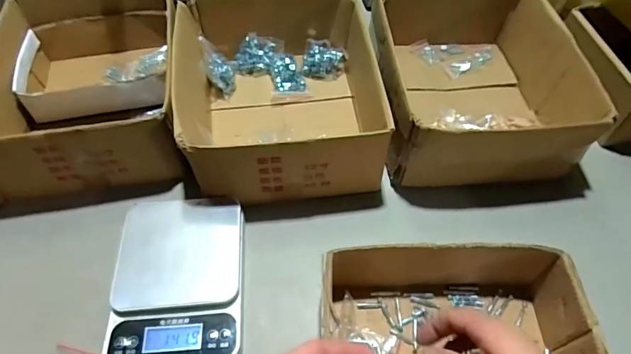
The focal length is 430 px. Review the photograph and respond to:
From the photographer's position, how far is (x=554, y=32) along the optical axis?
2.043 feet

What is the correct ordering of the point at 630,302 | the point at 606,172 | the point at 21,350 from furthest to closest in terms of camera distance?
the point at 606,172
the point at 630,302
the point at 21,350

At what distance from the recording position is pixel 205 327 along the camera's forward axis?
46.4 centimetres

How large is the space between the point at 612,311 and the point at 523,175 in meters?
0.193

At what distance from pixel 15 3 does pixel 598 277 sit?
92.0 cm

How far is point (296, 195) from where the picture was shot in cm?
56.7

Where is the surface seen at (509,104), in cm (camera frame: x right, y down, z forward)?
(31.7, -11.9, 69.7)

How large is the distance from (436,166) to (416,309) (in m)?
0.178

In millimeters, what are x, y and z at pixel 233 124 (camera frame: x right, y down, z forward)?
(-128, -81, 665)

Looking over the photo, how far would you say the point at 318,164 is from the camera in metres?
0.517

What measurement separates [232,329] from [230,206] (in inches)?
6.01

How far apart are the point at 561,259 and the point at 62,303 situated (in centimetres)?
54.6

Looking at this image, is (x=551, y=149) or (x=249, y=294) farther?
(x=551, y=149)

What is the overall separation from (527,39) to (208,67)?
1.665 ft

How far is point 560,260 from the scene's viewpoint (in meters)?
0.440

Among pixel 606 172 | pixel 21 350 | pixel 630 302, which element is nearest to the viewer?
pixel 21 350

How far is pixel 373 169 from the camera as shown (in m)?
0.550

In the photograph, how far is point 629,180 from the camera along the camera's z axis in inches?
23.42

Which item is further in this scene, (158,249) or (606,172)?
(606,172)

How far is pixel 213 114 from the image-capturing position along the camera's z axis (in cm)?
67.3

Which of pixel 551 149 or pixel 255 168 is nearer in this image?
pixel 255 168

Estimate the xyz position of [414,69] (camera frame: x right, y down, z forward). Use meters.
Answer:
(0.171, -0.185, 0.737)

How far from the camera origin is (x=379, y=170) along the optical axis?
1.822 feet
